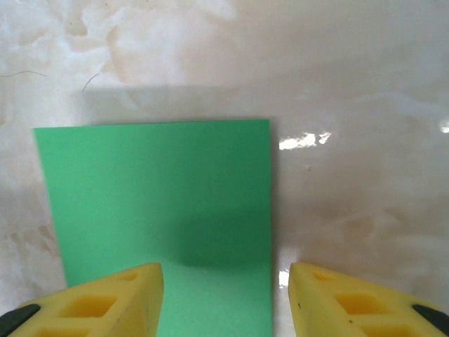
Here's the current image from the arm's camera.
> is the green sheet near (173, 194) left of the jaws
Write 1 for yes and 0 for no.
1
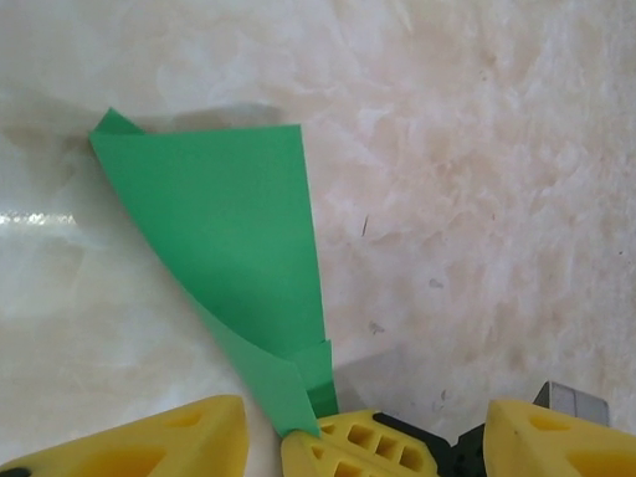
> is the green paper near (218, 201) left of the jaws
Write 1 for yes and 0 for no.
1
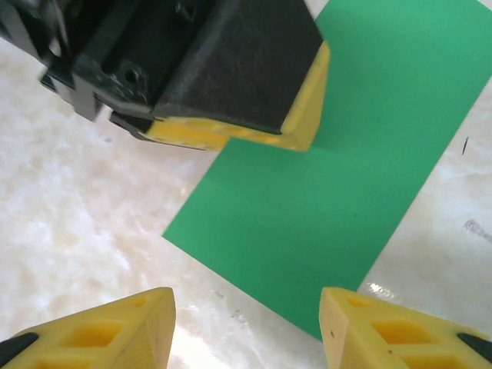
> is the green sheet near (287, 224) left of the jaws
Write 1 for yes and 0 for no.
0
